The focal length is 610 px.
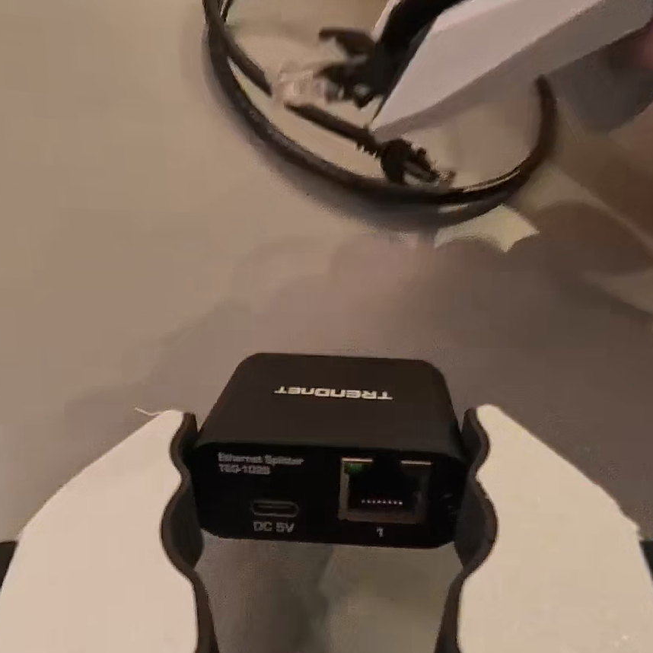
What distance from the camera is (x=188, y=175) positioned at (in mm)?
237

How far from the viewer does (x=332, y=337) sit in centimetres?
21.1

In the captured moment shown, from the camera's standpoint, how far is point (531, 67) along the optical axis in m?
0.153

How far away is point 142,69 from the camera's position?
0.261 meters

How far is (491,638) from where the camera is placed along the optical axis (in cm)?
6.7
